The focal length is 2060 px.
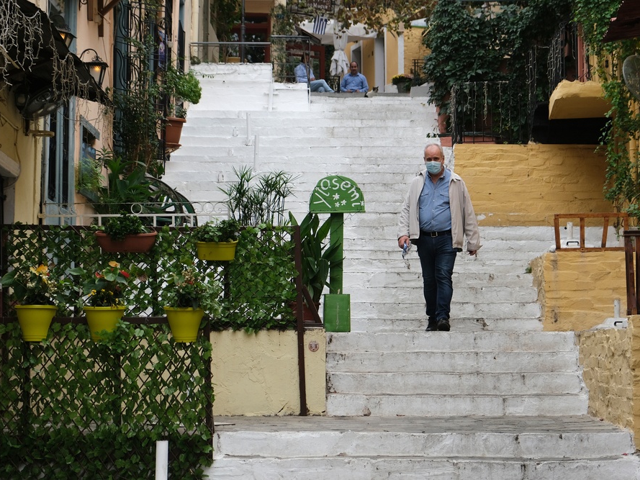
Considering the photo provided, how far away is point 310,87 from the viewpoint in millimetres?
43343

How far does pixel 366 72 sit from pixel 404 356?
45.5m

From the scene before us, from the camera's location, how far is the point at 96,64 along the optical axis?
738 inches

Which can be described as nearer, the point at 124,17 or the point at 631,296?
the point at 631,296

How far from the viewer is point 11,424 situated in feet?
40.6

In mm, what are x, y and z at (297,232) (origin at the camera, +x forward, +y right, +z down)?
(15312, -166, -53)

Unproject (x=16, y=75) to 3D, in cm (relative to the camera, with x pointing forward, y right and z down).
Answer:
(1556, -229, -124)

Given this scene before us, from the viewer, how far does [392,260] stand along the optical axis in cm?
2200

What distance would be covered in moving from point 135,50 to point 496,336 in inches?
448

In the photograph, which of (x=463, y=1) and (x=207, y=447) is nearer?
(x=207, y=447)

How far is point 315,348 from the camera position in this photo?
50.6 feet

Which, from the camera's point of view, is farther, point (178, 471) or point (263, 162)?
point (263, 162)

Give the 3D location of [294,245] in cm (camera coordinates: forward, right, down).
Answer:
(1535, -19, 4)

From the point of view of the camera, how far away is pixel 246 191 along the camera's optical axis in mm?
19561

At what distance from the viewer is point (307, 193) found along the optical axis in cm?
2622

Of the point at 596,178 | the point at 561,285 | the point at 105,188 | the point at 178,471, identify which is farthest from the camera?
the point at 596,178

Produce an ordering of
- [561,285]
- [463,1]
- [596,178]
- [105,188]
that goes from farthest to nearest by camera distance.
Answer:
[463,1] → [596,178] → [105,188] → [561,285]

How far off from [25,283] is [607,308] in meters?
6.73

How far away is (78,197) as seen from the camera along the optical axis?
21.1 m

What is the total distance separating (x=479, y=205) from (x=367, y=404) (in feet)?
36.4

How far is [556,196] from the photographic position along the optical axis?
2651 centimetres

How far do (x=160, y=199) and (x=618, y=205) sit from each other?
5319 millimetres

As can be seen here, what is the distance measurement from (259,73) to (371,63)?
22348mm
